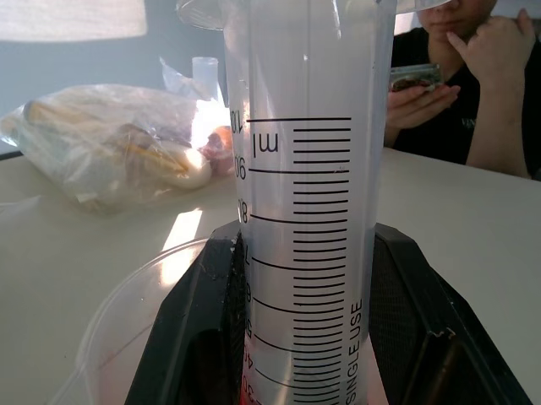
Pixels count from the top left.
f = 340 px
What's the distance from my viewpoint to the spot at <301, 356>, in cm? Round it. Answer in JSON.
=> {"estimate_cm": 8}
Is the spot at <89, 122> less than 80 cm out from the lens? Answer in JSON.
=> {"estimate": true}
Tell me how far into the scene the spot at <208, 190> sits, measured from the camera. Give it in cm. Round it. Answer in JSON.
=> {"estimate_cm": 43}
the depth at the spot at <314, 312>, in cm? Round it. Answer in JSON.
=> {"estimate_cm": 8}
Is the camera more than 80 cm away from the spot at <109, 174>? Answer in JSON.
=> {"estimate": false}
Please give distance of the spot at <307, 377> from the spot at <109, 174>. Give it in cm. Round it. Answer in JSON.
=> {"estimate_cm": 33}
